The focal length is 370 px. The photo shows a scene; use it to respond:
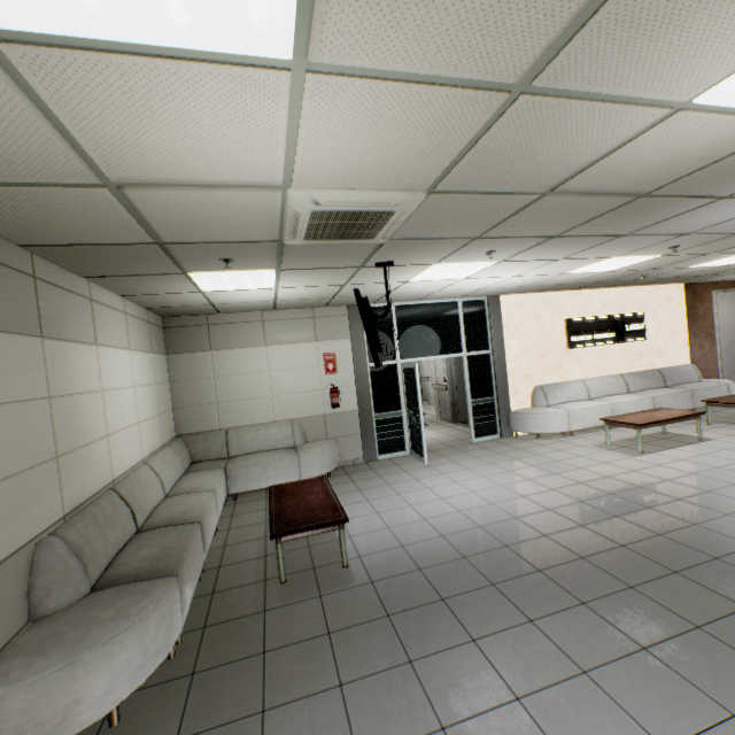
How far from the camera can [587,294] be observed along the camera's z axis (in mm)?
9180

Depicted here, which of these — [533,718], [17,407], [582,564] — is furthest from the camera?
[582,564]

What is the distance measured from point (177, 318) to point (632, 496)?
770 cm

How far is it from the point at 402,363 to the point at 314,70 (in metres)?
6.61

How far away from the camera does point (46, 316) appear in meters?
3.13

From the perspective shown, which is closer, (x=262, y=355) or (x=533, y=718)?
(x=533, y=718)

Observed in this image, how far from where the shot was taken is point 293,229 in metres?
2.95

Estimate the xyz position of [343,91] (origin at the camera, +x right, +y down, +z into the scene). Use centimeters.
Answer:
(-10, -118, 157)

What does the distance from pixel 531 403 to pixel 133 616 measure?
27.1 feet

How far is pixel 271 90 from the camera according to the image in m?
1.52

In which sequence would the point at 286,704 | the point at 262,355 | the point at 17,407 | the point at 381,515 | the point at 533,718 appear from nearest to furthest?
the point at 533,718
the point at 286,704
the point at 17,407
the point at 381,515
the point at 262,355

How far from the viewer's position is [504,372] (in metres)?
8.52

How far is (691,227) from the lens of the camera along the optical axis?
4371mm

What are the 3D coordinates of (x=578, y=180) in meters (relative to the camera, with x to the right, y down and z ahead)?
(1.56, -1.38, 2.72)

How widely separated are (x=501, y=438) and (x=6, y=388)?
8.31 meters

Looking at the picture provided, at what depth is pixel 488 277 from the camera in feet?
20.4

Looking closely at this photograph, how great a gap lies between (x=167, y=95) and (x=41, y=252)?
2391mm

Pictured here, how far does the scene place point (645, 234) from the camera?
4.50 meters

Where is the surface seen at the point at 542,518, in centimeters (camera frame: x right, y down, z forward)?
(212, 183, 445)

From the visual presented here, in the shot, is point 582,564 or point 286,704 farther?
point 582,564

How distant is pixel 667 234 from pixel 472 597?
191 inches

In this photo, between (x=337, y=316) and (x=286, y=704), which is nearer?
(x=286, y=704)

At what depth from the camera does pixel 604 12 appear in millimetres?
1316
